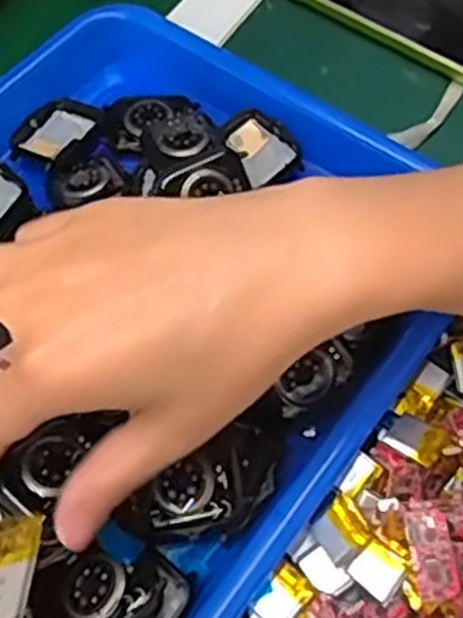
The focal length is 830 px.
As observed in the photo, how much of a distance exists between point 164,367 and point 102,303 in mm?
26

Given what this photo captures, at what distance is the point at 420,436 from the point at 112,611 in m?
0.127

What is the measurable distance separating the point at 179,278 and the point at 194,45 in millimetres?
212

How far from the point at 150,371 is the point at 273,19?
0.292 meters

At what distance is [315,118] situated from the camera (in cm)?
38.9

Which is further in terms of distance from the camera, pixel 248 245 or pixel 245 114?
pixel 245 114

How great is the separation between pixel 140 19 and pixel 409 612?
302 mm

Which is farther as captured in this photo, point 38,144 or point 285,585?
point 38,144

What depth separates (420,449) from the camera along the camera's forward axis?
0.314 m

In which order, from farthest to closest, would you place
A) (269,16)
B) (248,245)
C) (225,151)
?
(269,16) → (225,151) → (248,245)

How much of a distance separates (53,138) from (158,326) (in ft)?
0.663

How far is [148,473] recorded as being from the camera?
27.0 cm

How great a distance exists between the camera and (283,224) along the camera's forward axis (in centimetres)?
24.6

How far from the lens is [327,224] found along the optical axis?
0.246 metres

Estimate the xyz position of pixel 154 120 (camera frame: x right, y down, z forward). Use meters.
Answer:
(-0.038, -0.093, 0.402)

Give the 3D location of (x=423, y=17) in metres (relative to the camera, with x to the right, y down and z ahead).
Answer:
(0.135, -0.204, 0.567)

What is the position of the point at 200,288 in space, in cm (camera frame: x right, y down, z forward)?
(-0.9, -0.6, 24.1)

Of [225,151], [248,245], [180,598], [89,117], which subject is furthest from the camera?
[89,117]

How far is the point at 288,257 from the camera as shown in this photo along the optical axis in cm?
24.1

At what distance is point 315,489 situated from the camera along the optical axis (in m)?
0.327

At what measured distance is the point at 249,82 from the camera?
40.1 cm

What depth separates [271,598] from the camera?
0.308m
